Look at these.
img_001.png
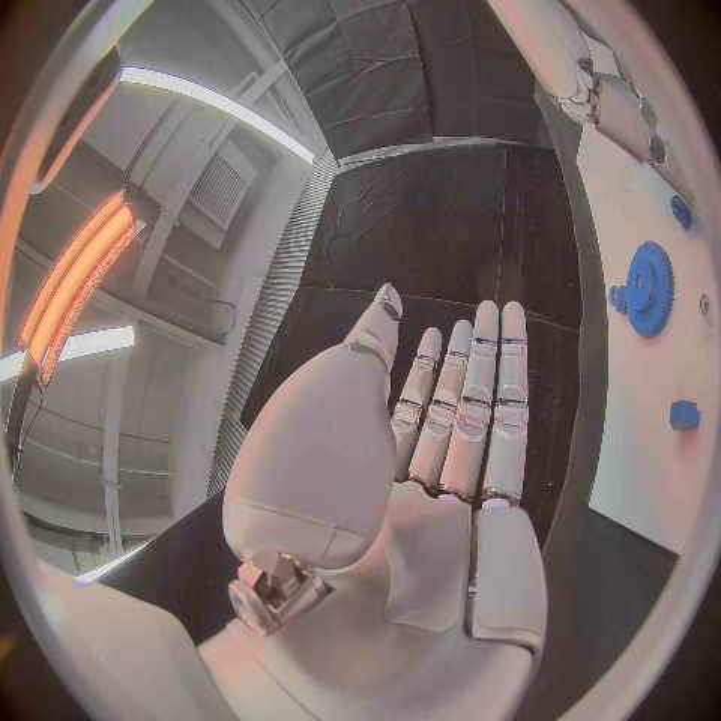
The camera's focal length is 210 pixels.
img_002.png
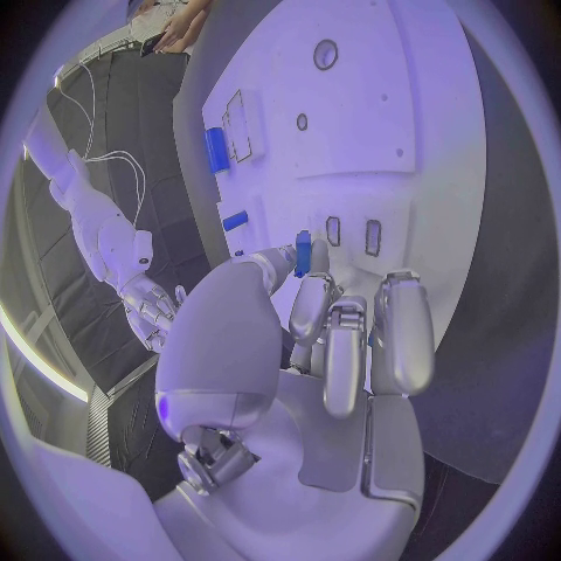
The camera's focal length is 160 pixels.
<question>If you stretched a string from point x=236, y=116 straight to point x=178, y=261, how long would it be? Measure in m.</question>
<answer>Roughly 1.04m in a straight line.</answer>
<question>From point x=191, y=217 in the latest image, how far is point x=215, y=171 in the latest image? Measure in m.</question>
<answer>Roughly 0.91m.</answer>
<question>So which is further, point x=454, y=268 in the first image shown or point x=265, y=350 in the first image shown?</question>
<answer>That would be point x=265, y=350 in the first image shown.</answer>
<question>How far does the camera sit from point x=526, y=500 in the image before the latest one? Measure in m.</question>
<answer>Approximately 0.43m.</answer>
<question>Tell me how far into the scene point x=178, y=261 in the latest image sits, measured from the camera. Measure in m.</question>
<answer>0.95m from the camera.</answer>
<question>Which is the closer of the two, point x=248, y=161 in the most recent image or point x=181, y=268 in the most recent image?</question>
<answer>Should be point x=248, y=161 in the most recent image.</answer>
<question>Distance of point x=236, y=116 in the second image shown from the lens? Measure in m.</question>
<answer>Maybe 0.15m.</answer>
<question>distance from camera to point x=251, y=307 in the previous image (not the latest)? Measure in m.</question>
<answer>About 1.51m from the camera.</answer>
